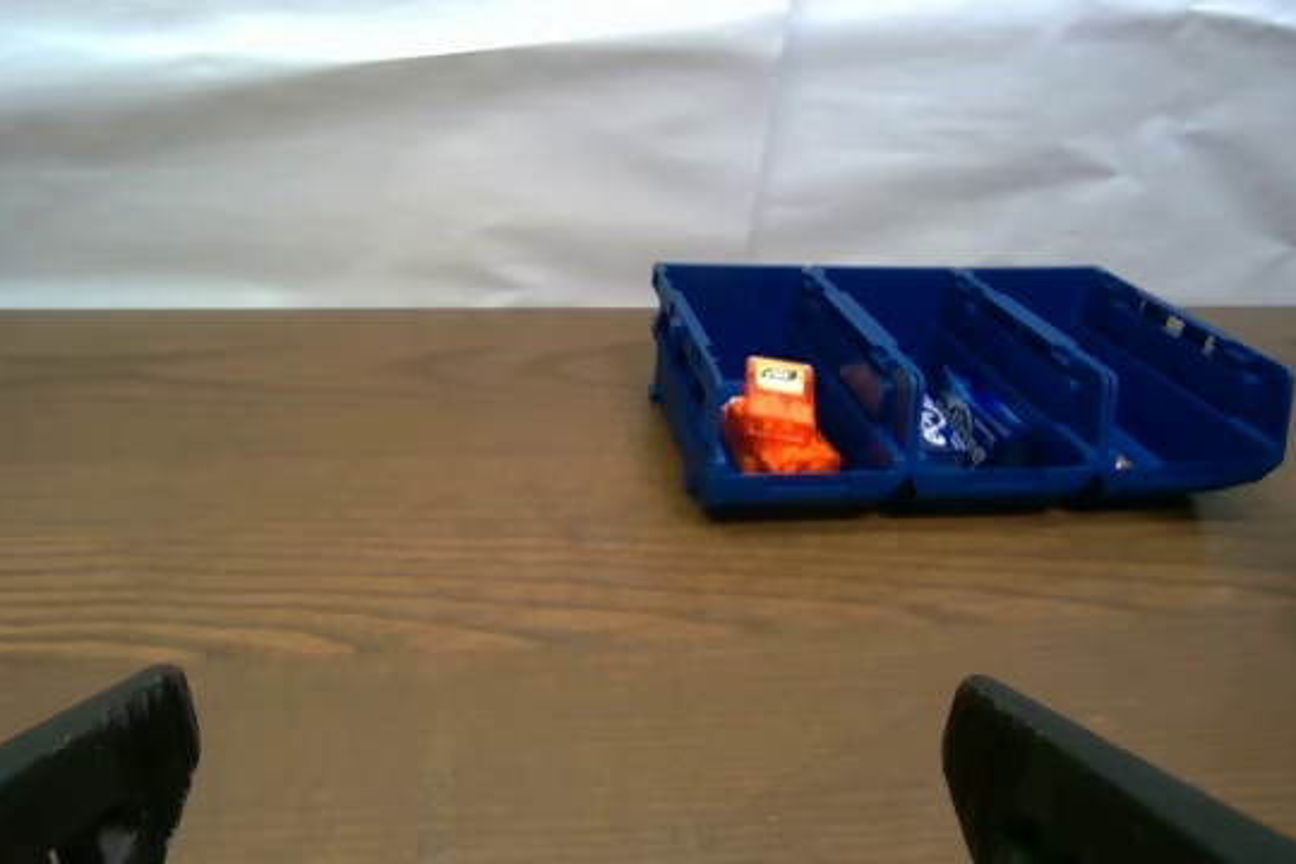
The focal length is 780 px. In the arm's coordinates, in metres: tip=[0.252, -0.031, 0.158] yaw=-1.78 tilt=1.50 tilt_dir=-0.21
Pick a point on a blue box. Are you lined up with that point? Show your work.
Blue box: pixel (1033, 327)
Going straight down, the gripper lands: below the picture
Gap right in the picture ≈ 0.239 m
Gap up in the picture ≈ 0.338 m
Picture right, in the arm's axes = (cos(yaw), sin(yaw)) = (cos(-1.78), sin(-1.78)) = (-0.208, -0.978)
Picture up, in the arm's axes = (-sin(yaw), cos(yaw)) = (0.978, -0.208)
Move = gap right × picture right + gap up × picture up = 0.239 × (-0.208, -0.978) + 0.338 × (0.978, -0.208) = (0.281, -0.304) m
Target = tip + move = (0.252, -0.031) + (0.281, -0.304) = (0.533, -0.335) m
Length of the move = √(0.281² + (-0.304)²) = 0.414 m
Lined up (within 0.02 m)? 0.414 ≥ 0.02, so no
